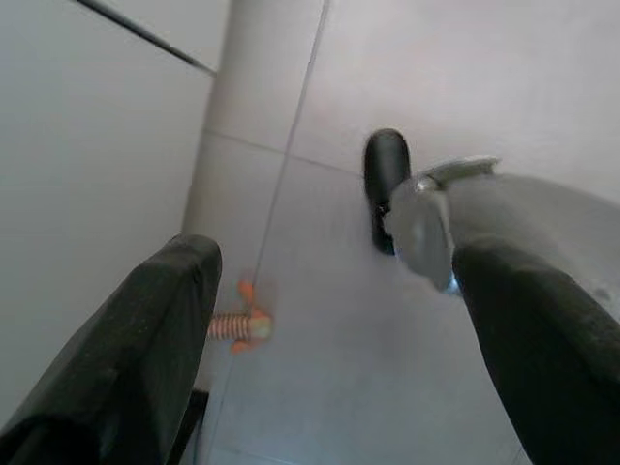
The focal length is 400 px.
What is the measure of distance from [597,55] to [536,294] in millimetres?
643

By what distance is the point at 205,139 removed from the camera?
594mm

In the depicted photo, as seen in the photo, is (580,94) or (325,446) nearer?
(580,94)

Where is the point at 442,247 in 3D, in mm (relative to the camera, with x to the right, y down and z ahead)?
(85, 11, 261)

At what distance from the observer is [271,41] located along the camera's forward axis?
55.7cm

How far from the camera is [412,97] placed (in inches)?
22.45

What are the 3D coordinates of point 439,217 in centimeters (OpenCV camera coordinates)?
(8.7, -1.0, 27.2)

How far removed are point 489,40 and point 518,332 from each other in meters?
0.584

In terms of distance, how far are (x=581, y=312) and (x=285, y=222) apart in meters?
0.563

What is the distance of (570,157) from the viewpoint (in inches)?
22.93

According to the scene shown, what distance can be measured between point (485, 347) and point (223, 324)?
2.024 ft

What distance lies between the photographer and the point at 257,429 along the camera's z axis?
71.5 cm

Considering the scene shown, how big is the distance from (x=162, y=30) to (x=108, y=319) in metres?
0.371

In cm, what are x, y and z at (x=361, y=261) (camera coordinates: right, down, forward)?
(7.8, 4.7, 63.3)

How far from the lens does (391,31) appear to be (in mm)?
548

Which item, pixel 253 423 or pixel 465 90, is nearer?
pixel 465 90

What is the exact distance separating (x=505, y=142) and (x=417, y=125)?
0.437ft

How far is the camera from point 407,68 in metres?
0.560

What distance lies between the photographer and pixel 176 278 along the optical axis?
7.4 cm

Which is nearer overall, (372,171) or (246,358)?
(372,171)

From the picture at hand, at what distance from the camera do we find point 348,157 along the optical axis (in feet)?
1.953
